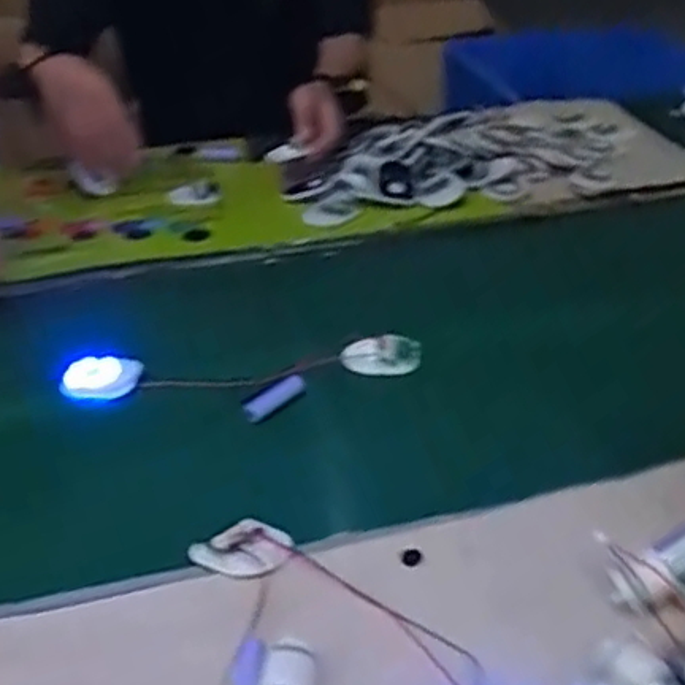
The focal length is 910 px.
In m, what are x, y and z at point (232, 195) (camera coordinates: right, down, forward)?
(-0.120, -0.159, 0.997)

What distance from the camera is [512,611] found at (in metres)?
0.53

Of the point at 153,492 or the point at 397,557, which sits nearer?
the point at 397,557

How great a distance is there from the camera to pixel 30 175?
3.522ft

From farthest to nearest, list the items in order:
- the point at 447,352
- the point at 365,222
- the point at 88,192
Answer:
1. the point at 88,192
2. the point at 365,222
3. the point at 447,352

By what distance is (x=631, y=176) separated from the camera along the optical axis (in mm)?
990

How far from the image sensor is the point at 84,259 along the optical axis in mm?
907

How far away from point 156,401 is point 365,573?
0.831 ft

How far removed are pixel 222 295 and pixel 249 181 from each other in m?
0.16

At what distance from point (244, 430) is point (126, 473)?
0.320 ft

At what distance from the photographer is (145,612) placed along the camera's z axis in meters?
0.49

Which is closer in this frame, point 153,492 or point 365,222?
point 153,492

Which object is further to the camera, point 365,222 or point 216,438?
point 365,222

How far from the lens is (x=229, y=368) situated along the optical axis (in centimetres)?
96.7

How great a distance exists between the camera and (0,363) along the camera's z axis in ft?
2.40

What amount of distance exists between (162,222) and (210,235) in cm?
6.6

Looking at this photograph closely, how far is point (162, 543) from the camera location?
76.2cm

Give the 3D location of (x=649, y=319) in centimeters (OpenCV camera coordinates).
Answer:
(26.5, -2.0, 77.5)

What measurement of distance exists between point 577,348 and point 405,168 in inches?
12.53

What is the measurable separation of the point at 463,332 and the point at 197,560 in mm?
342

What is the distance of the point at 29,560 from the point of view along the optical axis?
734mm

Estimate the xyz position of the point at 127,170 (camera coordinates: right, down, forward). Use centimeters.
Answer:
(-26.3, -21.1, 112.9)

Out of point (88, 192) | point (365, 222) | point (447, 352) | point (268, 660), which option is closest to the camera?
point (268, 660)
